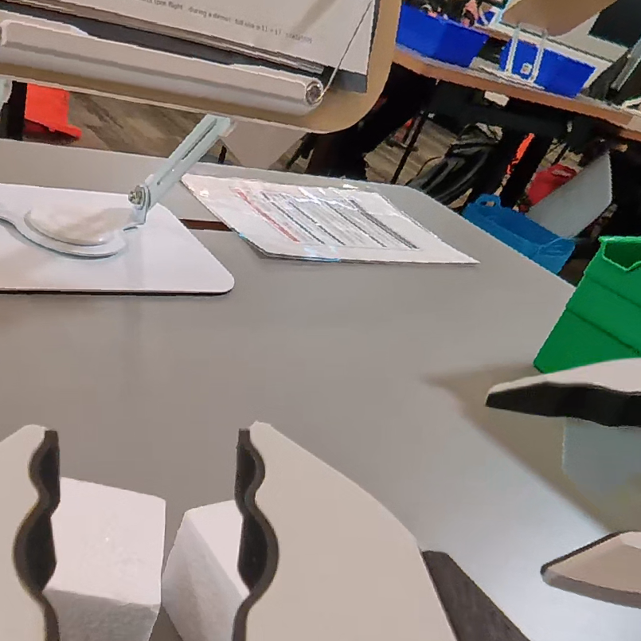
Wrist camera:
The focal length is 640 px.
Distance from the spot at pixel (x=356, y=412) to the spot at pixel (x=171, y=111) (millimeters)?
3998 millimeters
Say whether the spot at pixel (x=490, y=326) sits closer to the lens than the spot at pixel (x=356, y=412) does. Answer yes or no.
No
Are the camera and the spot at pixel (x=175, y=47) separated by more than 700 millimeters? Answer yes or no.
No
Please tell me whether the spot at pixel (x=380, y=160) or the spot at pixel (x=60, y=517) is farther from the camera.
The spot at pixel (x=380, y=160)
